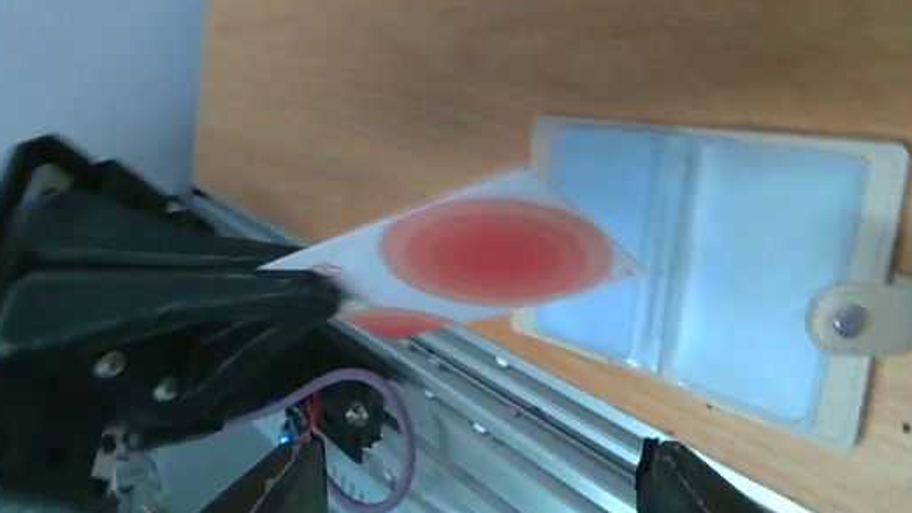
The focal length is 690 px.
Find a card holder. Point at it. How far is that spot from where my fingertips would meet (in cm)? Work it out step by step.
Where the fingertips would meet: pixel (480, 477), depth ~ 9.5 cm
Card holder: pixel (765, 306), depth ~ 24.6 cm
Ahead = object depth - fingertip depth = 24.6 - 9.5 = 15.1 cm
Right of the fingertips ~ 10.2 cm
Down from the fingertips ~ -0.7 cm
Total distance = sqrt(ahead**2 + right**2 + down**2) = sqrt(15.1**2 + 10.2**2 + (-0.7)**2) = 18.2 cm
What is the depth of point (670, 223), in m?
0.27
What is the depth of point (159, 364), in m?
0.19
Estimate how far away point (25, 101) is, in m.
0.60
